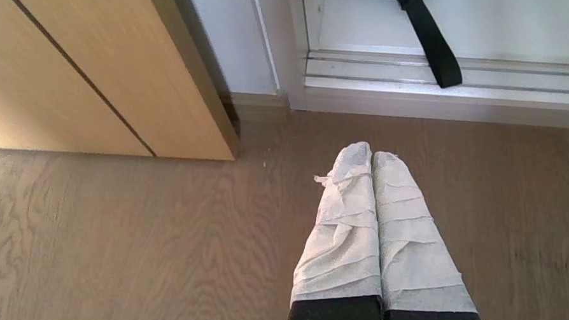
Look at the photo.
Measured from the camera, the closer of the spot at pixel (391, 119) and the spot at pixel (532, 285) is the spot at pixel (532, 285).
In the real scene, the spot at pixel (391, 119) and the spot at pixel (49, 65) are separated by 0.59 m, point to point.
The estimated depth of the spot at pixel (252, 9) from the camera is 0.62 m.
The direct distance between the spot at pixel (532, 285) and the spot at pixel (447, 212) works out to 0.19 m.
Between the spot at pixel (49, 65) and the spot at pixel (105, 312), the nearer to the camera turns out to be the spot at pixel (49, 65).
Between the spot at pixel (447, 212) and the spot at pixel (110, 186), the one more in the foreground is the spot at pixel (447, 212).
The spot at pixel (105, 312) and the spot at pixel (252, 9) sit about 0.56 m from each other.
